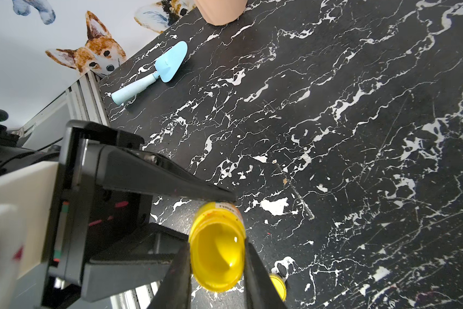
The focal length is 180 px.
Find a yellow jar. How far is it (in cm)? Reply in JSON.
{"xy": [218, 231], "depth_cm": 9.3}
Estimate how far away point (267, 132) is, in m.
0.314
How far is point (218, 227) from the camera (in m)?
0.093
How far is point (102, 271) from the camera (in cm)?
9.6
